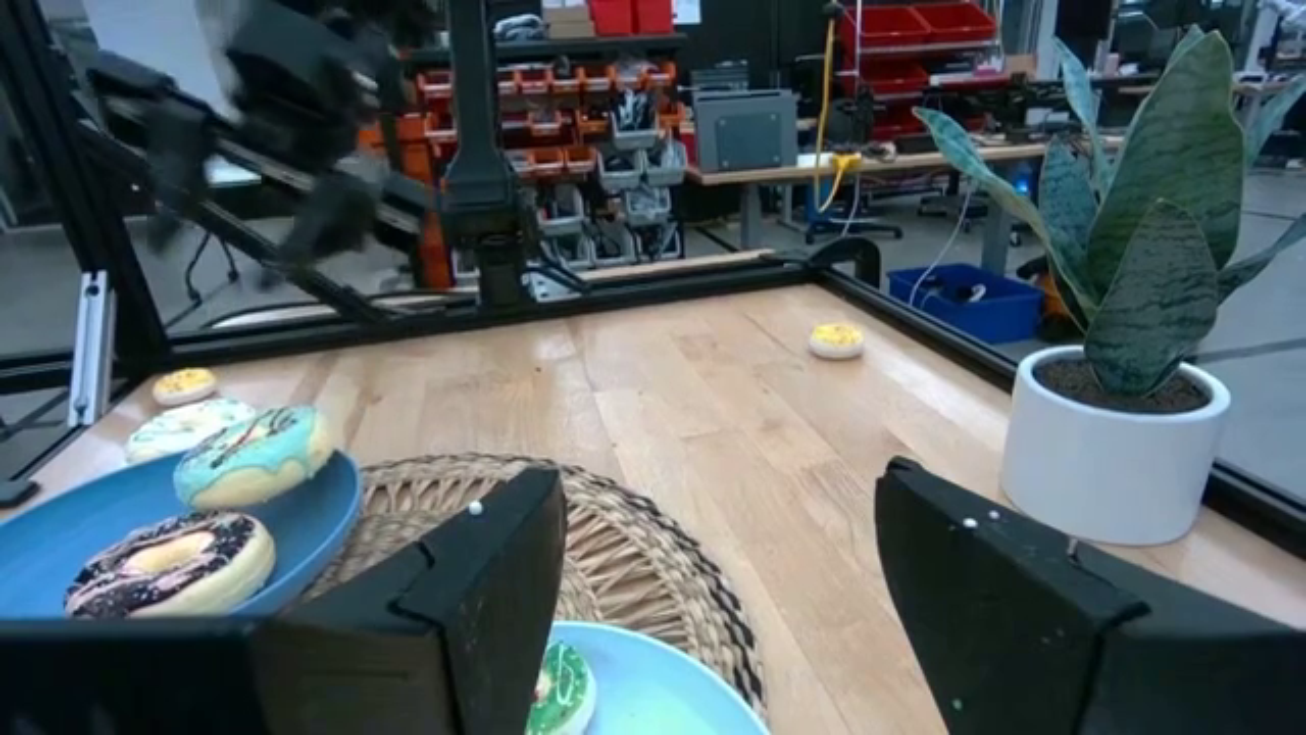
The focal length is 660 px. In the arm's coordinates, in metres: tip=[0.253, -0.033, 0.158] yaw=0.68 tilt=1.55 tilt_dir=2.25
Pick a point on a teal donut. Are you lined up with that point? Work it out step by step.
Teal donut: pixel (256, 454)
Where the gripper would land if lowered vertically: below the picture
Offset right in the picture ≈ -0.234 m
Offset up in the picture ≈ 0.216 m
Picture right, in the arm's axes = (cos(yaw), sin(yaw)) = (cos(0.68), sin(0.68)) = (0.778, 0.629)
Picture up, in the arm's axes = (-sin(yaw), cos(yaw)) = (-0.629, 0.778)
Move = offset right × picture right + offset up × picture up = -0.234 × (0.778, 0.629) + 0.216 × (-0.629, 0.778) = (-0.318, 0.021) m
Goal = tip + move = (0.253, -0.033) + (-0.318, 0.021) = (-0.065, -0.012) m
Length of the move = √((-0.318)² + 0.021²) = 0.319 m
Lined up (within 0.02 m)? 0.319 ≥ 0.02, so no
